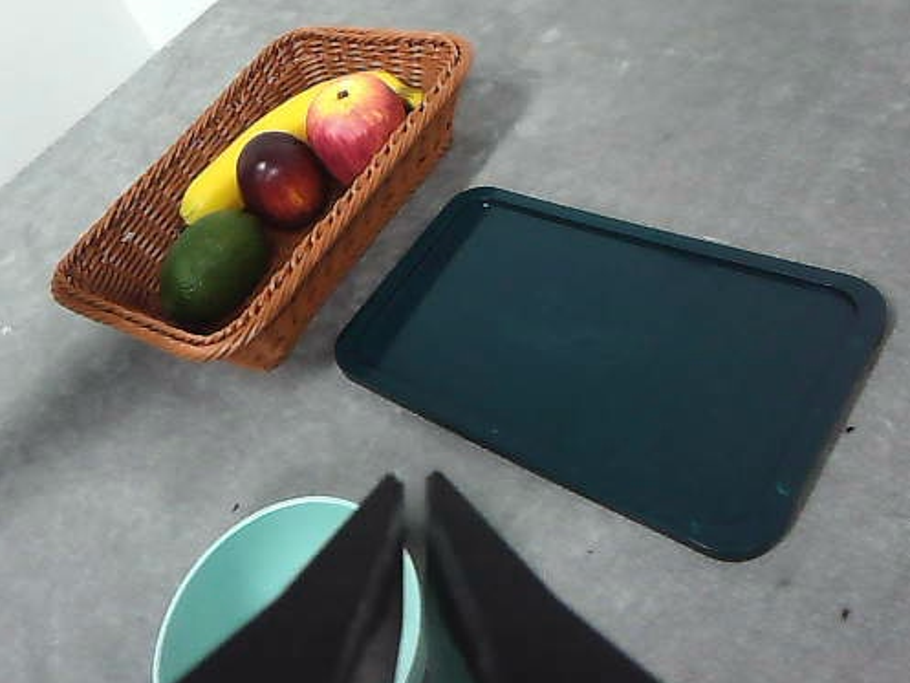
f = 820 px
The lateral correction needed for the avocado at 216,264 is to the left.
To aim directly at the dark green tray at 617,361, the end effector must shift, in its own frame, down.
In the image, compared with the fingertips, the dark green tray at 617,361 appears higher.
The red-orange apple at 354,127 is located 44.1 centimeters from the end effector's fingertips.
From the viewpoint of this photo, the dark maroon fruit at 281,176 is 54.3 centimeters away.
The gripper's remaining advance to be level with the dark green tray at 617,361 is 28.7 centimeters.
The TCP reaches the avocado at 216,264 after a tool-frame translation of 12.1 centimeters to the left, 9.2 centimeters down and 38.6 centimeters forward.
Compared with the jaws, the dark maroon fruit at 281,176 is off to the left.
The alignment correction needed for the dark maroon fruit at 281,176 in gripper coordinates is 8.5 centimeters to the left and 4.7 centimeters down.
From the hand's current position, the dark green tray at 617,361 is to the right.
